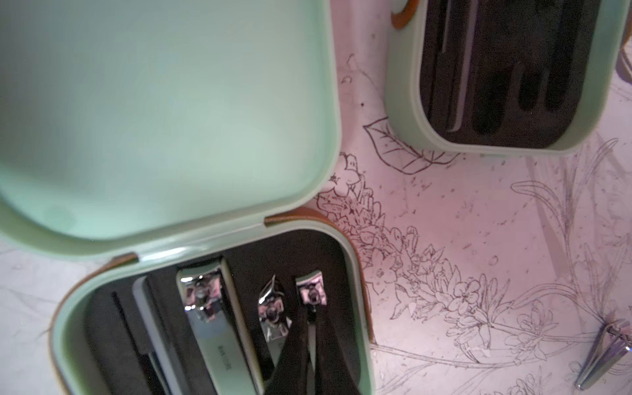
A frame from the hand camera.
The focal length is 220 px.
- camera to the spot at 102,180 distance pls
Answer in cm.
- approx. 8.0 centimetres
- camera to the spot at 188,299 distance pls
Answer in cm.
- approx. 8.4 centimetres
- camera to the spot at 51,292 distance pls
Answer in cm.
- approx. 8.6 centimetres
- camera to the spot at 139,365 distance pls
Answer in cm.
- approx. 8.5 centimetres
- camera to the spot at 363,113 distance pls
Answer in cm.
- approx. 10.1 centimetres
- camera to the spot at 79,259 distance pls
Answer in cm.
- approx. 7.3 centimetres
